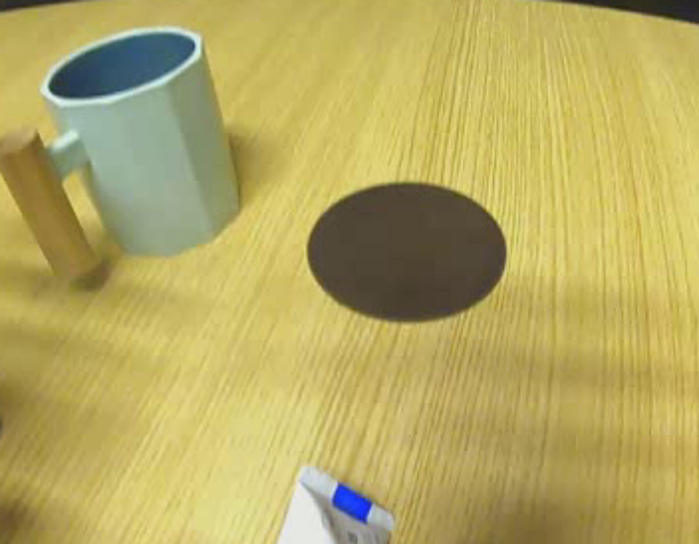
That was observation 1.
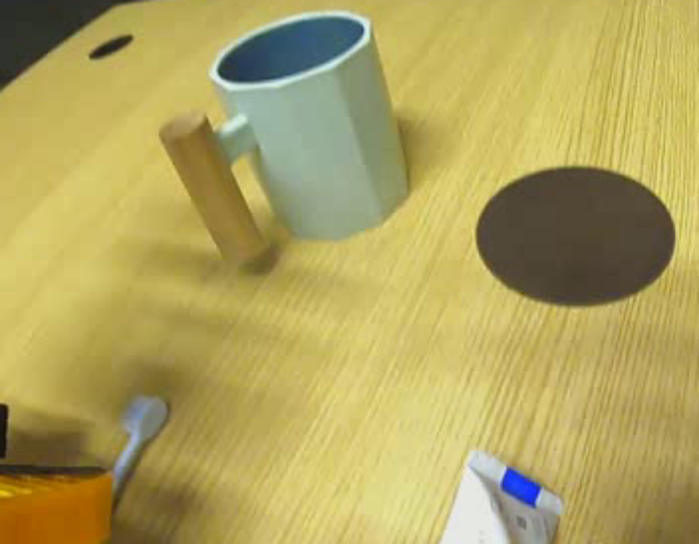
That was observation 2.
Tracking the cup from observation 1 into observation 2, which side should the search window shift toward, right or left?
Right
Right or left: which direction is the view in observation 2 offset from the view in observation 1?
Left
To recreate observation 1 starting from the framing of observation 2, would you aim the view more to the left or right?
Right
